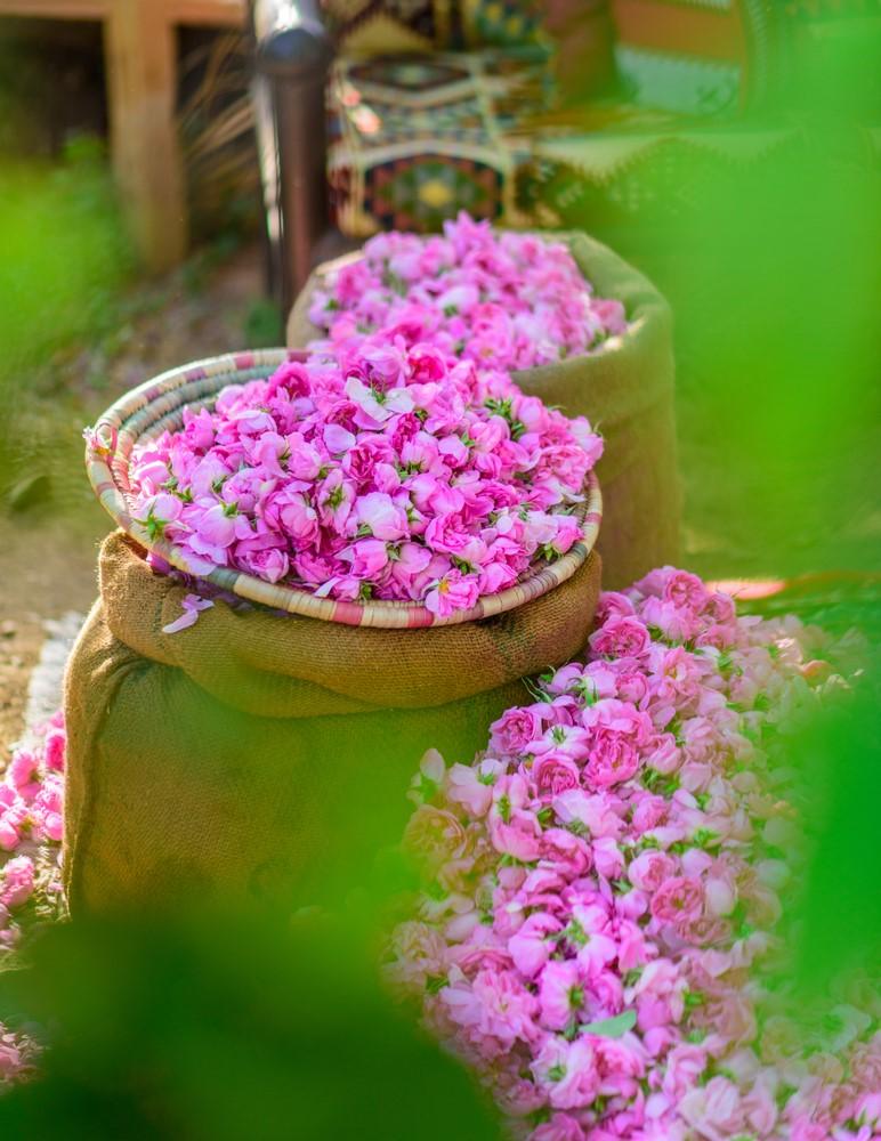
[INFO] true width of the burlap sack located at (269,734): 0.42 m
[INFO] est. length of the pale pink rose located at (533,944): 0.05 m
